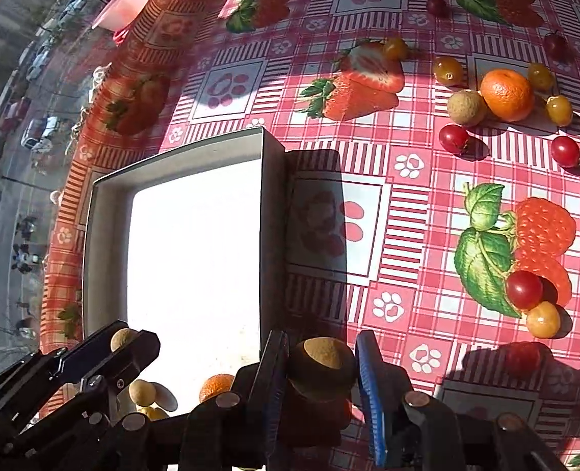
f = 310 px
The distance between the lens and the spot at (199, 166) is 10.2 inches.
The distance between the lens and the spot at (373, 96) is 8.5 inches.
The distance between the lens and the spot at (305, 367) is 4.1 inches.
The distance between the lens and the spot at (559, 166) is 5.9 inches.
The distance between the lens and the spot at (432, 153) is 7.5 inches.
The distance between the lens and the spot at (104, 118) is 12.1 inches.
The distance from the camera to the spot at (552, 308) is 5.0 inches.
